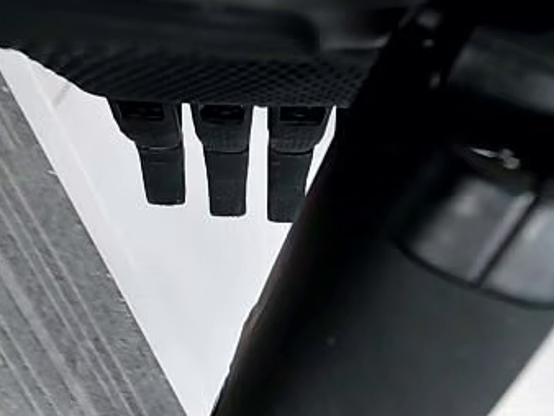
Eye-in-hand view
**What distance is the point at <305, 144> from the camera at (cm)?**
Approx. 13.4 centimetres.

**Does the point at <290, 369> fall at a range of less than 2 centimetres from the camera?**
Nope.

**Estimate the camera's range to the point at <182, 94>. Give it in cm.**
Approx. 8.5 centimetres.

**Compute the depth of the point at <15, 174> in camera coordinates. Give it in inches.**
Approx. 22.0 inches.

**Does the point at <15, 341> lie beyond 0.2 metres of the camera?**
Yep.

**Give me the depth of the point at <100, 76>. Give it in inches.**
Approx. 3.0 inches.

